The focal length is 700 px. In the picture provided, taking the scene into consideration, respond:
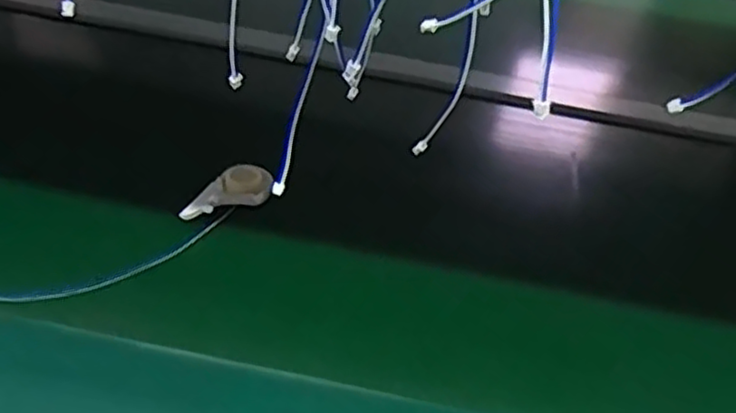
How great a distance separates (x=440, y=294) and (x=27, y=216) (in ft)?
1.95

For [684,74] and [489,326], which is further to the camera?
[684,74]

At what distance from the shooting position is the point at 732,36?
120.8 centimetres

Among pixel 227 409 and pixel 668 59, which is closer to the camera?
pixel 227 409

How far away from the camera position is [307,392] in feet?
1.51

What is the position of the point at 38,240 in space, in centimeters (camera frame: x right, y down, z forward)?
(-44.4, 4.6, 94.0)

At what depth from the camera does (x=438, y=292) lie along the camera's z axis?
595 millimetres

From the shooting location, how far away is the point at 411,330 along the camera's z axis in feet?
1.91

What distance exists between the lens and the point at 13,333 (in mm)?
462

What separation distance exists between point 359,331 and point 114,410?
8.20 inches

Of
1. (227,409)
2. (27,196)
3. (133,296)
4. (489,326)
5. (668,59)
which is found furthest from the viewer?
(668,59)

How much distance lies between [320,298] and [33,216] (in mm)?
538

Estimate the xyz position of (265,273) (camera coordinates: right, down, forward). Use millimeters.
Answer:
(-82, 54, 555)

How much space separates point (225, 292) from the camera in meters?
0.54

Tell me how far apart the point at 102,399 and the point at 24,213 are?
0.56m

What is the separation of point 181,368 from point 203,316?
7.4cm

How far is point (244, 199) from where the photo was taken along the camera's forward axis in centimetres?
58.9

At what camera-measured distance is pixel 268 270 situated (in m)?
0.56

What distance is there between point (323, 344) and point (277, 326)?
40 millimetres

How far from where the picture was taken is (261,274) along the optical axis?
0.55 m

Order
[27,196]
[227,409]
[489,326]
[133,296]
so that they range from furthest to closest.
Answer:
[27,196] → [489,326] → [133,296] → [227,409]

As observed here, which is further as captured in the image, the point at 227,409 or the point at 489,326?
the point at 489,326

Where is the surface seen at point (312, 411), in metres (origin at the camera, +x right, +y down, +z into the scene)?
(-0.036, 0.132, 0.450)
